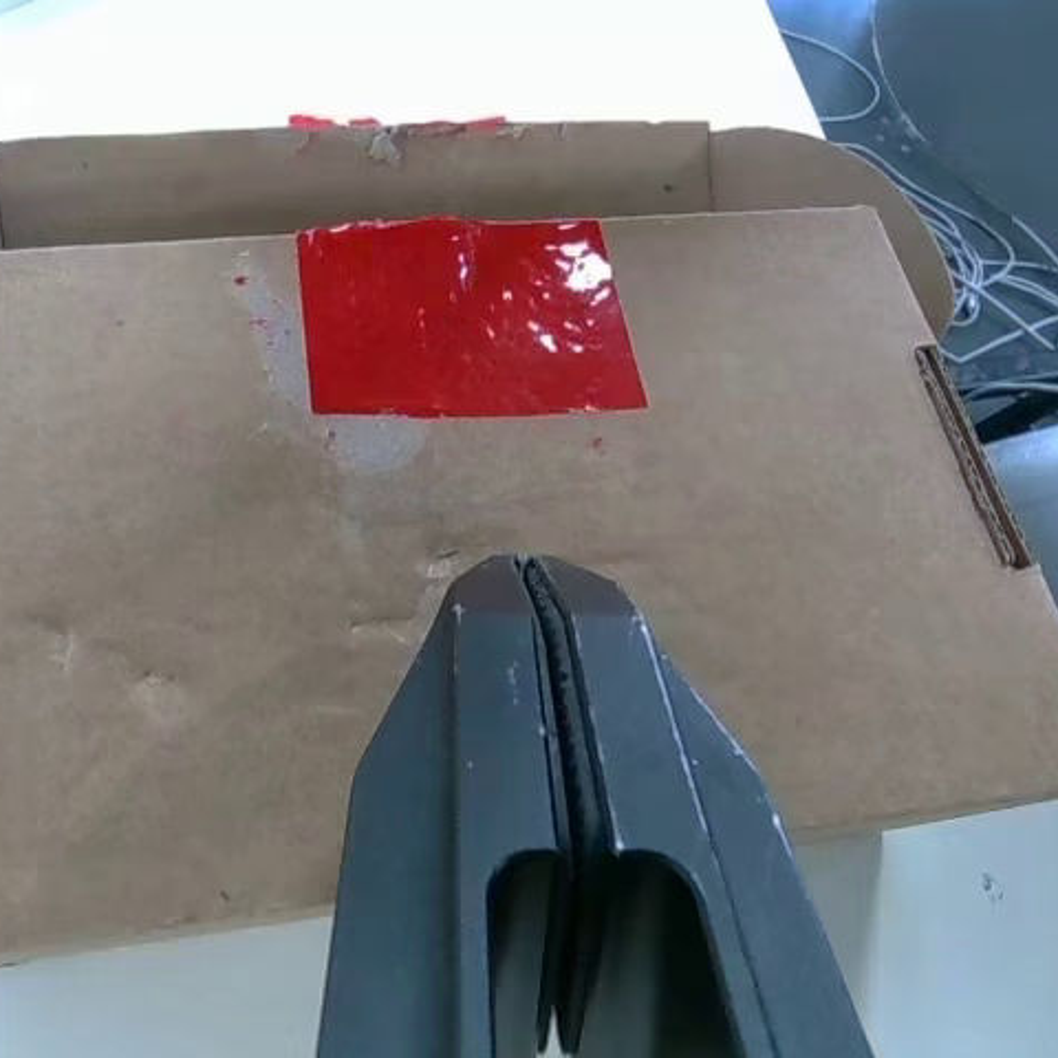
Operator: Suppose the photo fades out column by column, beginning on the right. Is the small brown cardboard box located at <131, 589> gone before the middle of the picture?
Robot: No.
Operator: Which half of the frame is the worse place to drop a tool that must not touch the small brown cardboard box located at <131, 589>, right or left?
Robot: Left.
